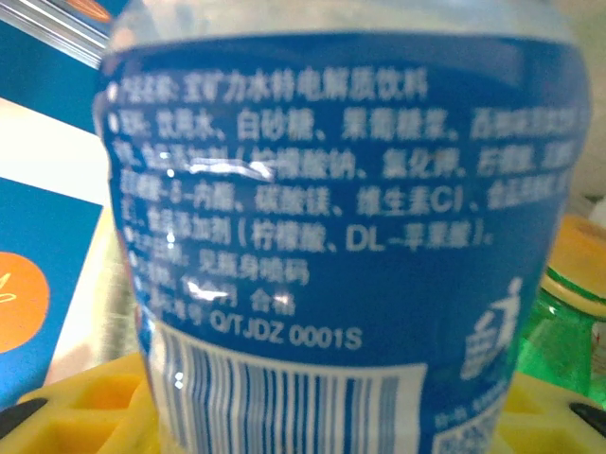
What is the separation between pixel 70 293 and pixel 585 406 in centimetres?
71.4

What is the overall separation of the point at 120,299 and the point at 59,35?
43.8 centimetres

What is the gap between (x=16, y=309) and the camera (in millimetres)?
570

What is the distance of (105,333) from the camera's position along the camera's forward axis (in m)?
0.68

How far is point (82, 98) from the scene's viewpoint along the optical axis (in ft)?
1.91

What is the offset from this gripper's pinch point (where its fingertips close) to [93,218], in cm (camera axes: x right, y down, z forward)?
(-35.4, -4.9, 53.2)

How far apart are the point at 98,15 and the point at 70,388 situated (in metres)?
0.58

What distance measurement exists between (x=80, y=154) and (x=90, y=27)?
190mm

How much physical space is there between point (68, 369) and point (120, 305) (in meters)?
0.13

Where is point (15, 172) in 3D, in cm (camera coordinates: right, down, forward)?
(-41.8, -8.0, 53.9)

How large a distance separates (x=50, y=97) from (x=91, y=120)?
62 mm

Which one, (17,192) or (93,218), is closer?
(17,192)

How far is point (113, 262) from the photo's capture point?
663 millimetres

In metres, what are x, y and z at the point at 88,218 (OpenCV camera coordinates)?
(-0.357, -0.014, 0.621)

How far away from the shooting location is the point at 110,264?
0.66m

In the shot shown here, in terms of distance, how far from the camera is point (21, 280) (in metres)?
0.57

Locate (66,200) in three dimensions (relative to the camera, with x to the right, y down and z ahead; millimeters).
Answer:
(-377, -43, 593)

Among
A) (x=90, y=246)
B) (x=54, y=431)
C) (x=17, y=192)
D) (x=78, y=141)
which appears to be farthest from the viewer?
(x=90, y=246)

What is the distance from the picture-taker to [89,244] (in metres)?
0.63

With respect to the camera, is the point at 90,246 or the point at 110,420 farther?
the point at 90,246

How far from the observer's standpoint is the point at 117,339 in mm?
692

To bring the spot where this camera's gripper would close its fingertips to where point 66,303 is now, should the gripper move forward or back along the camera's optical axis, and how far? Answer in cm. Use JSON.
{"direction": "forward", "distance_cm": 52.6}

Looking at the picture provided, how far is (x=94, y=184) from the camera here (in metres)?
0.62

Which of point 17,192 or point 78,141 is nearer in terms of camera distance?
point 17,192

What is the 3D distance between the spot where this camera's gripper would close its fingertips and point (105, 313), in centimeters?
68.7

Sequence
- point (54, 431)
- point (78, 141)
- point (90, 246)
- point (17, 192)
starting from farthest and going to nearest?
point (90, 246) > point (78, 141) > point (17, 192) > point (54, 431)

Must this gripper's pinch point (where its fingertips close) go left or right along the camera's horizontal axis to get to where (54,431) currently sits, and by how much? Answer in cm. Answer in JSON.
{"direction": "left", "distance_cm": 3.9}
